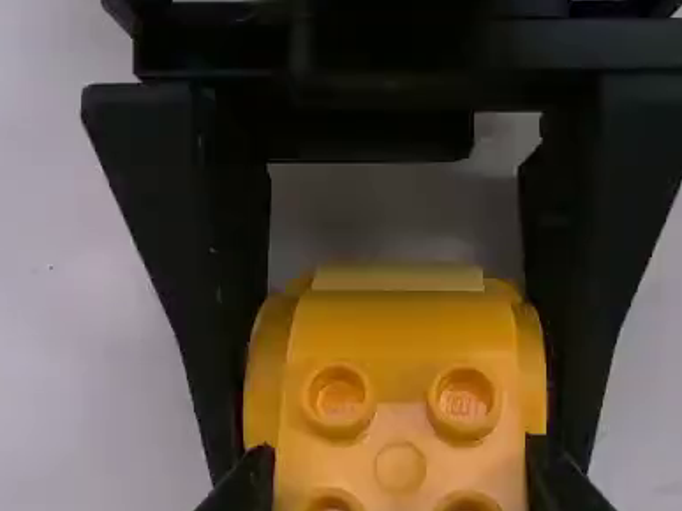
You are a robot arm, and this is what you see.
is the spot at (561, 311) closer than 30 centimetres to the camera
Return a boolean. true
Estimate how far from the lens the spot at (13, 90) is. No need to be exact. 21 centimetres from the camera.
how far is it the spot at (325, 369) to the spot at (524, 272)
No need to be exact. ~9 centimetres
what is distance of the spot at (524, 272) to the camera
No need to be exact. Approximately 17 centimetres.
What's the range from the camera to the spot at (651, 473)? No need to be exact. It's about 14 centimetres away.
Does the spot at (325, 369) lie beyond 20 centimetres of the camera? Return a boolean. false
